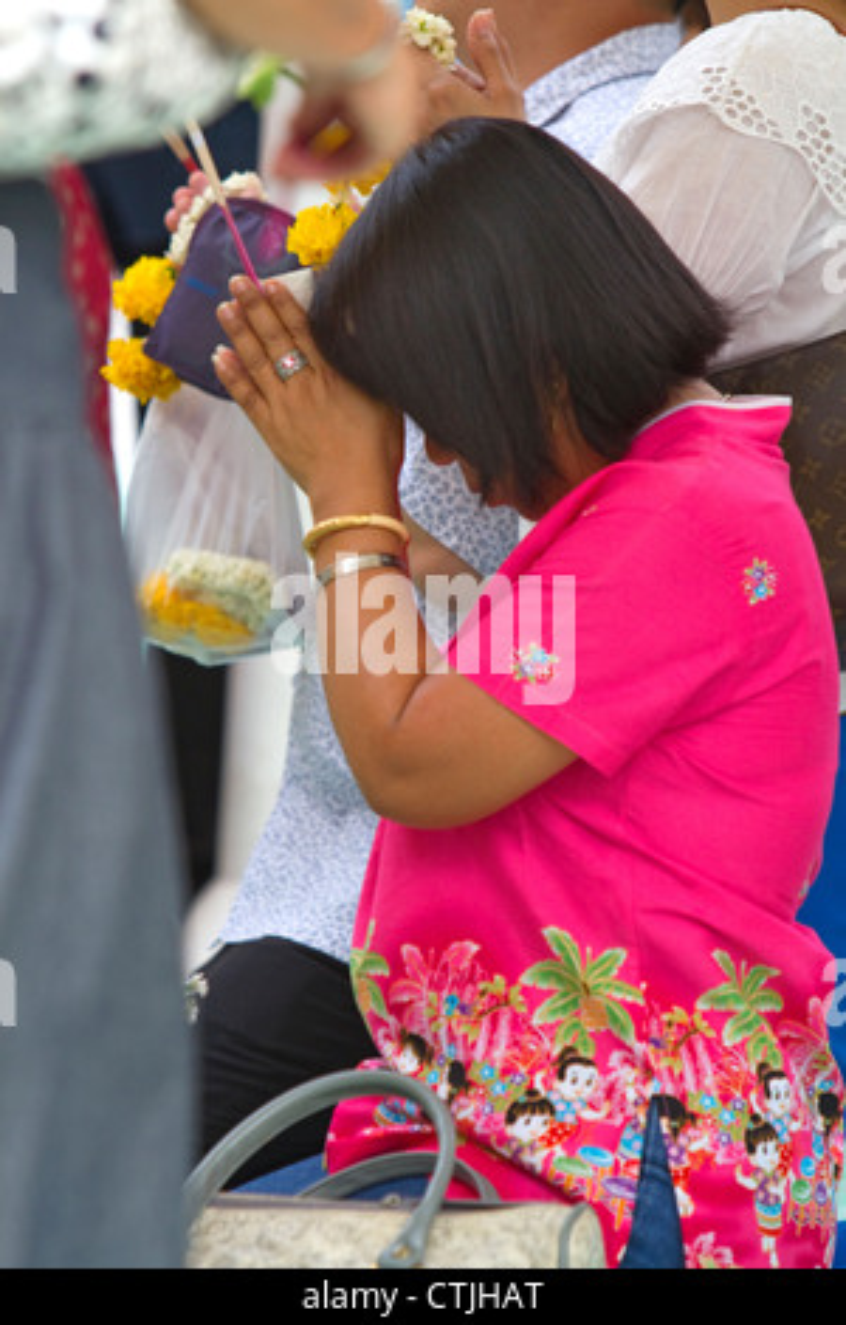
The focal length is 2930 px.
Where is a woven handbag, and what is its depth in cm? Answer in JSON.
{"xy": [370, 1222], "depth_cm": 156.7}
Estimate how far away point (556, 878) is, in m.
1.765
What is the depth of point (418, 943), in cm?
178.7
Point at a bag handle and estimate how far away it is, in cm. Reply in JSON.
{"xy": [320, 1103], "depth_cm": 170.5}
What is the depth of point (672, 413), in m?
1.829
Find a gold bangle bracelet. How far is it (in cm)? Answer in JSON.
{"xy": [353, 525], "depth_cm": 181.1}
